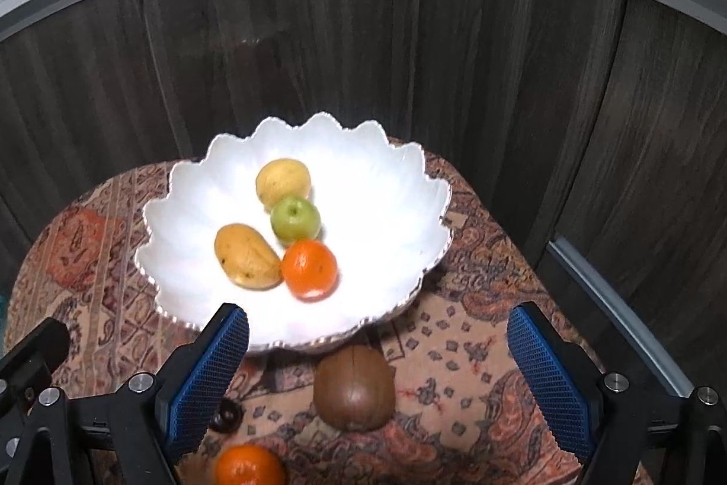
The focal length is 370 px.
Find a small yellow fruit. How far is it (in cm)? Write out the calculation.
Position in the image: (284, 177)
Edges: (256, 190), (309, 173)
Apparent size = √((309 − 256)² + (190 − 173)²) = 56 px
True size ≈ 5.7 cm
Depth = focal length × true size ÷ apparent size = 370 × 5.7 ÷ 56 = 37.7 cm
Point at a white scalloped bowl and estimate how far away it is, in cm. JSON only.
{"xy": [387, 233], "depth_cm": 35.4}
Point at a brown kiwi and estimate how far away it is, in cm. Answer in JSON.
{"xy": [354, 383], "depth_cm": 21.1}
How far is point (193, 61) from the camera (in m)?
0.476
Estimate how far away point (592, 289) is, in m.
0.390
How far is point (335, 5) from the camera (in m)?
0.519
